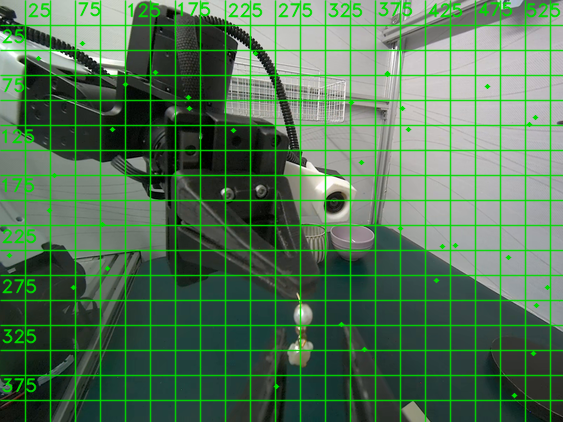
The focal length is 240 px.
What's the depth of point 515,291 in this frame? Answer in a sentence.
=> Relative to the camera, point 515,291 sits at a depth of 45.3cm.
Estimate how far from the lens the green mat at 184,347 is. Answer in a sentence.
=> The green mat at 184,347 lies at roughly 38.0cm from the camera.
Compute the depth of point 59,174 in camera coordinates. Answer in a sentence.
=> From where the picture was taken, point 59,174 is about 55.6cm away.
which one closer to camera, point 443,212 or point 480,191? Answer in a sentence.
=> Of point 443,212 and point 480,191, the shallower in depth is point 480,191.
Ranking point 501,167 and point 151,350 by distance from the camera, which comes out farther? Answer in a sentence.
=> Depth comparison of point 501,167 and point 151,350: the farther is point 501,167.
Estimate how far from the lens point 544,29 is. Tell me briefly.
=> The image puts point 544,29 at a depth of 37.7cm.
